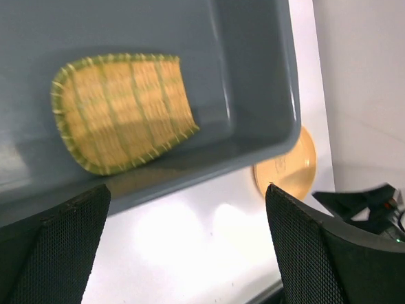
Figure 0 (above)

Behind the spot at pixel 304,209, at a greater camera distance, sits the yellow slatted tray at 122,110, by 0.306 m.
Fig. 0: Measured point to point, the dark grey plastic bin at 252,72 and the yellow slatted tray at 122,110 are 0.235 m apart.
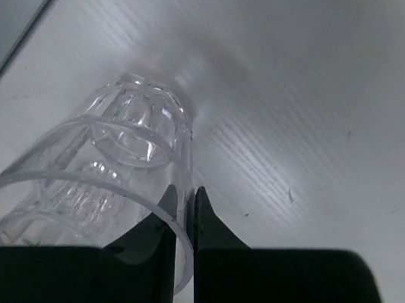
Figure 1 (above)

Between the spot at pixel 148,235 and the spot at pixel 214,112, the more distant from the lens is the spot at pixel 214,112.
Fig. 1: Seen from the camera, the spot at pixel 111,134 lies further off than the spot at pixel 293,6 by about 0.045 m.
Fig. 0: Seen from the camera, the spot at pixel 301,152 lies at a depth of 0.672 m.
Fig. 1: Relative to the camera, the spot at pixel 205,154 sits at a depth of 0.191 m.
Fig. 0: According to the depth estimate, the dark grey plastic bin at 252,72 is 0.482 m from the camera.
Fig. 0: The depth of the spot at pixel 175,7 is 0.485 m.
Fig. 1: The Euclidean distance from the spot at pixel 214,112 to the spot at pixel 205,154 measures 0.031 m.
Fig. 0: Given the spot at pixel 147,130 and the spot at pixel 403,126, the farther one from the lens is the spot at pixel 403,126.
